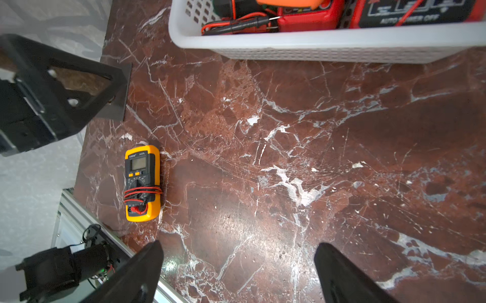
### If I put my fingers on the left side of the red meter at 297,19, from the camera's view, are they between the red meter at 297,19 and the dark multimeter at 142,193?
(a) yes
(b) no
(a)

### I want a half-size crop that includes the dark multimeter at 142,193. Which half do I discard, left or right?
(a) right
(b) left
(a)

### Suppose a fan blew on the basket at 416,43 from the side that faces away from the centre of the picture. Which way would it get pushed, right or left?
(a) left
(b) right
(a)

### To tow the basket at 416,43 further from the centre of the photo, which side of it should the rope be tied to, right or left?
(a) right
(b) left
(a)

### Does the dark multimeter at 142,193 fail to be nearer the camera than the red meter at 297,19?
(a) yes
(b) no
(a)

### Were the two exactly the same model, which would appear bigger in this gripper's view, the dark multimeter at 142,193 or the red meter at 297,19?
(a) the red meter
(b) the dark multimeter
(a)

